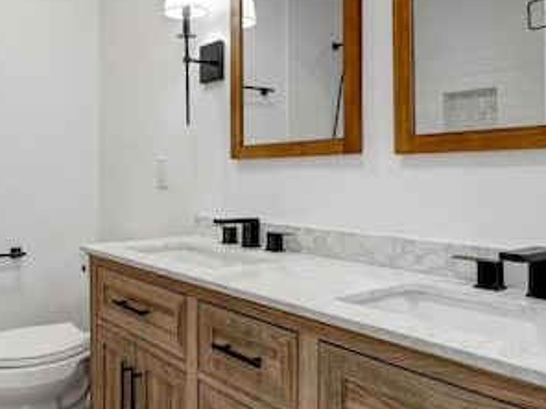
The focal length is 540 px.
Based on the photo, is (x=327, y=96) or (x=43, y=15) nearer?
(x=327, y=96)

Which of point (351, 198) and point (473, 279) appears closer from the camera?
point (473, 279)

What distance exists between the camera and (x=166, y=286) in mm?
1432

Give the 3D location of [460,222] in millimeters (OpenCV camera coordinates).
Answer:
(448, 39, 1471)

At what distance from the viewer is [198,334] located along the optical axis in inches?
52.8

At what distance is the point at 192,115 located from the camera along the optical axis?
88.6 inches

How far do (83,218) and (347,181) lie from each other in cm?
163

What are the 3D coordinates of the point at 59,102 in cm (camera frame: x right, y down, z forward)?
(-111, -54, 266)

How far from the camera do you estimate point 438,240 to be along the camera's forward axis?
59.1 inches

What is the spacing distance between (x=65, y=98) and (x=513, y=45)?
2.10m

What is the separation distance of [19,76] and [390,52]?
1.83 m

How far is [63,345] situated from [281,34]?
4.73 feet

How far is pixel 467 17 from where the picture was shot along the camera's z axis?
4.72ft

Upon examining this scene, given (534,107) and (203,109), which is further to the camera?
(203,109)

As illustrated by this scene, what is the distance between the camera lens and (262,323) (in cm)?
117

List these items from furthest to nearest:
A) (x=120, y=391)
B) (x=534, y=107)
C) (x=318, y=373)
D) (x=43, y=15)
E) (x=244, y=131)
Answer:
(x=43, y=15) → (x=244, y=131) → (x=120, y=391) → (x=534, y=107) → (x=318, y=373)

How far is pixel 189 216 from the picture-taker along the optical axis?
7.44ft

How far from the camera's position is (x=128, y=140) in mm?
2596

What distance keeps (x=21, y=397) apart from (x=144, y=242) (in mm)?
734

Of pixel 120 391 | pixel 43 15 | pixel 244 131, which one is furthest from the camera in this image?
pixel 43 15

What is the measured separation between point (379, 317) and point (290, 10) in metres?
1.23

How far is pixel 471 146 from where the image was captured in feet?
4.70

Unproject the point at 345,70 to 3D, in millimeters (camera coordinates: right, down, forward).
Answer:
(205, -401, 1664)
